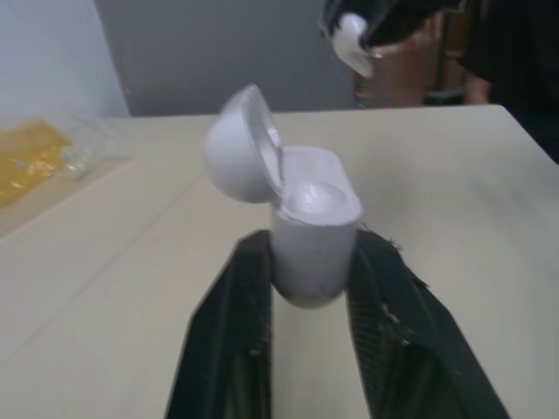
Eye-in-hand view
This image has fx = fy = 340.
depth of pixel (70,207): 40.2 cm
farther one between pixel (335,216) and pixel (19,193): Pixel (19,193)
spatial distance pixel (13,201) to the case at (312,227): 46.1 cm
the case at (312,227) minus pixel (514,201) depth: -24.6 cm
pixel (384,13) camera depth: 12.6 cm
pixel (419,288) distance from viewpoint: 6.8 cm
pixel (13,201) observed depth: 40.1 cm
